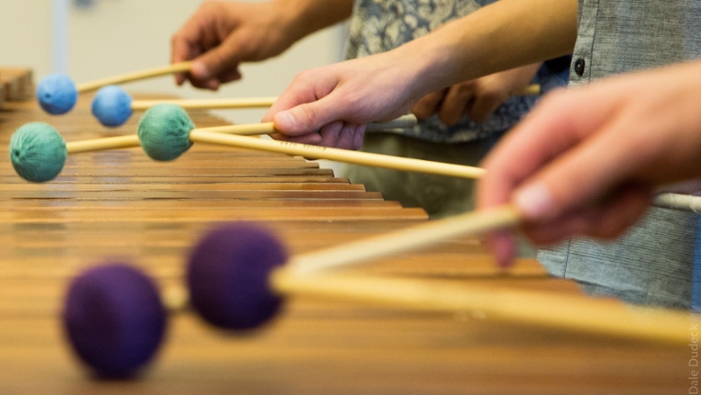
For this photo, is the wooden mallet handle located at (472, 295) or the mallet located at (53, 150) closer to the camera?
The wooden mallet handle is closer to the camera.

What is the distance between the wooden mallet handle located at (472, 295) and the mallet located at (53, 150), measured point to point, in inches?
That's roughly 13.4 in.

